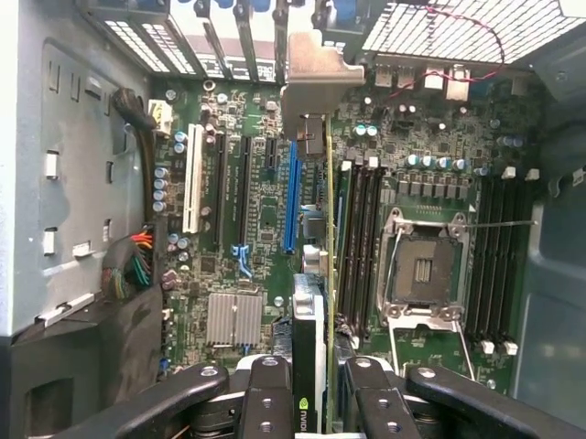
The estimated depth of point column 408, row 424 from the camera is 7 centimeters.
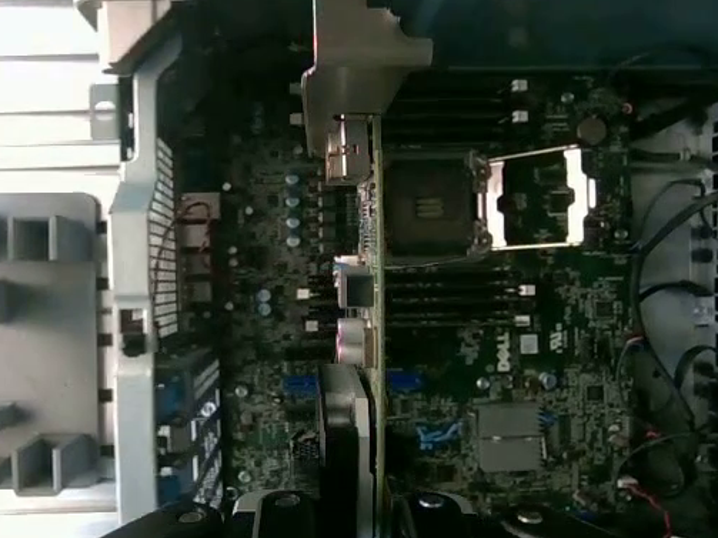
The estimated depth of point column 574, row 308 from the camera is 40 centimeters.
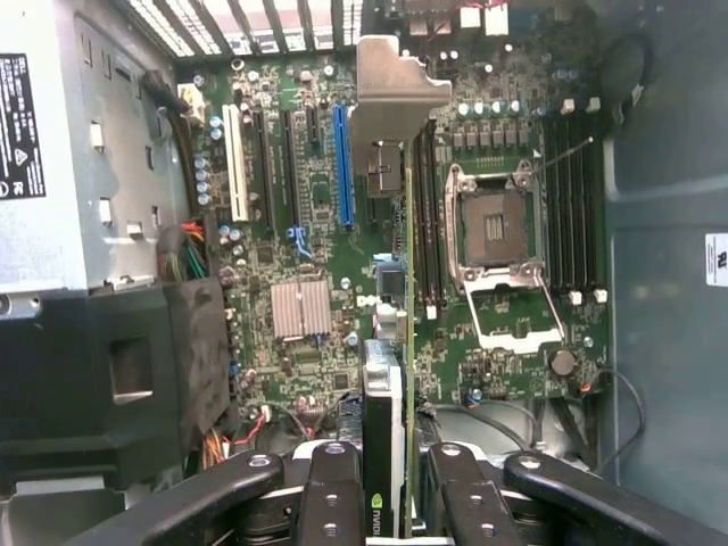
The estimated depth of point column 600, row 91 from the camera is 35 centimeters.
